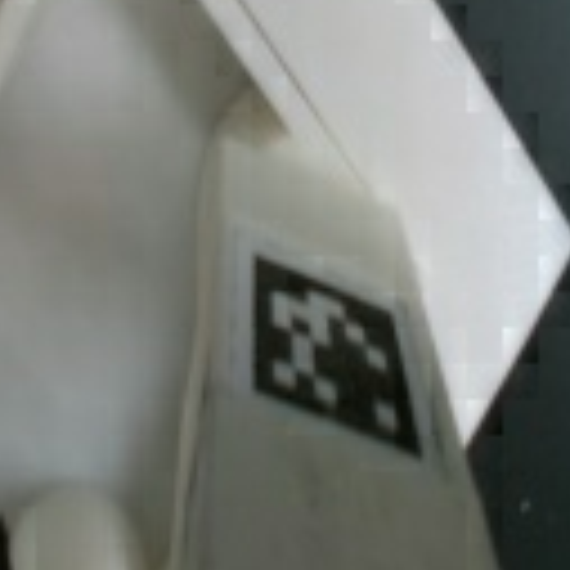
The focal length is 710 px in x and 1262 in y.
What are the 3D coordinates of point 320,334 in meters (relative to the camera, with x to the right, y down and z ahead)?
(0.005, 0.004, 0.092)

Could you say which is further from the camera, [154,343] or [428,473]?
[154,343]

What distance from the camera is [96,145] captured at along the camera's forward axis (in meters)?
0.15

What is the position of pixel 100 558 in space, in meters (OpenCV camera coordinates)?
(-0.040, 0.033, 0.154)

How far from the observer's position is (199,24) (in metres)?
0.14

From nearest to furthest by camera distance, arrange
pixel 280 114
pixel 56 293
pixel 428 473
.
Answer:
pixel 428 473 → pixel 280 114 → pixel 56 293

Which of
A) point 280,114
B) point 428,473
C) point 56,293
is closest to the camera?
point 428,473

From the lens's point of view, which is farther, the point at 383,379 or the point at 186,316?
the point at 186,316

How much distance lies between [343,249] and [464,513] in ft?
0.11

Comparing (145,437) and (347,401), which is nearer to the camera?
(347,401)

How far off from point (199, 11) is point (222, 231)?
0.05 m

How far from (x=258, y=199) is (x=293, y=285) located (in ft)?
0.05

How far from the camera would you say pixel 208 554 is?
0.06 m

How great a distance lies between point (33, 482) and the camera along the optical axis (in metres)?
0.16

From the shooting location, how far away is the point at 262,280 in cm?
9.5

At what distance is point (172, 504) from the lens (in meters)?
0.17

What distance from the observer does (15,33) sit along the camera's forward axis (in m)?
0.12

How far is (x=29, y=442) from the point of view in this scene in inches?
6.30

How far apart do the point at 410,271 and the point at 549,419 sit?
0.260 ft

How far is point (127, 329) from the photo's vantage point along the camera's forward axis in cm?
15.7

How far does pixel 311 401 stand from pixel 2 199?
0.09 meters

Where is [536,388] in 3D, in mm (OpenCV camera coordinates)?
(60, 14, 172)

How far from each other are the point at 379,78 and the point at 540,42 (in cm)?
5.2
